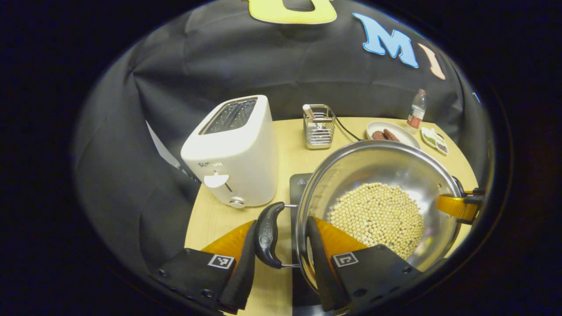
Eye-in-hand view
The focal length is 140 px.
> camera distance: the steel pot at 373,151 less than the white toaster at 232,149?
No.
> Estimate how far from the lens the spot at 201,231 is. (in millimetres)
214 mm.
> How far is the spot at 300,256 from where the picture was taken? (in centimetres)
9.4 cm.
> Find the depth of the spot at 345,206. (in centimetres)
18.9 cm.
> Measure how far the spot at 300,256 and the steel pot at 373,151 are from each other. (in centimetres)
19.8 cm.
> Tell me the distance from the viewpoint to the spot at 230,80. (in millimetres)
370 mm.
